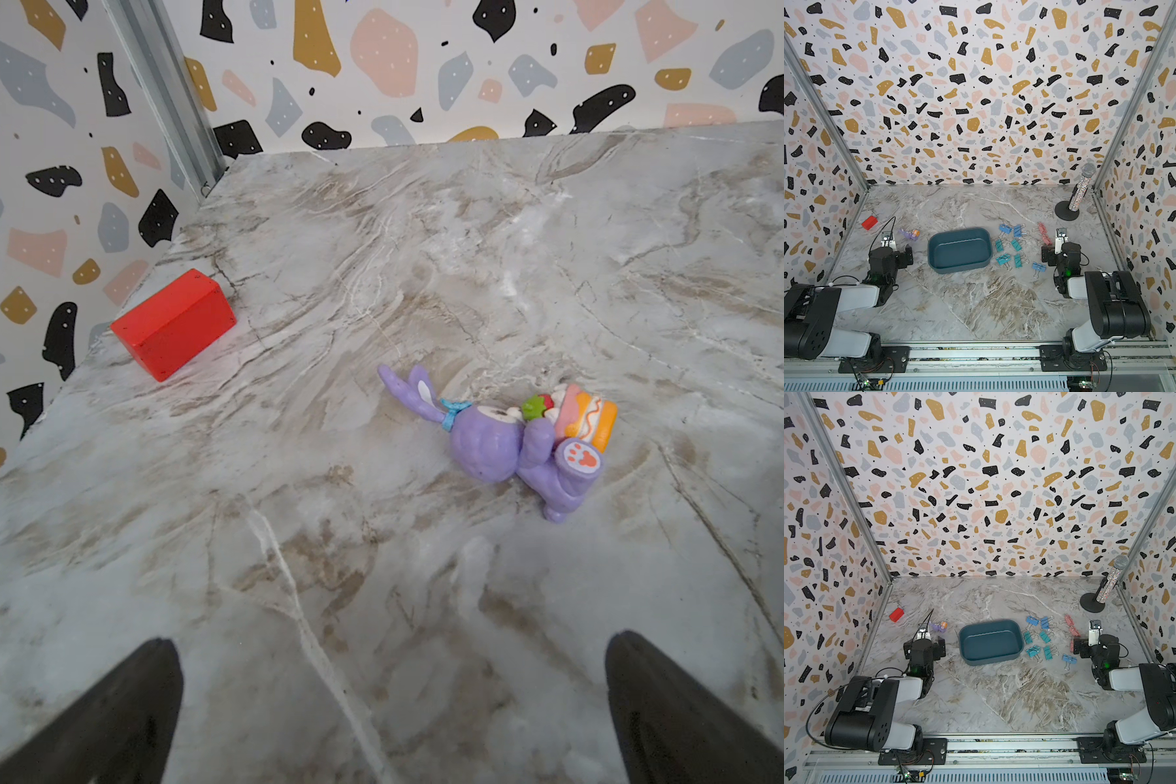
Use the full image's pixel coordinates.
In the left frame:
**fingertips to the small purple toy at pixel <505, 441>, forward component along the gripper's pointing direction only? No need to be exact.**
0.08 meters

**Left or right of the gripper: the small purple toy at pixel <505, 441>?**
right

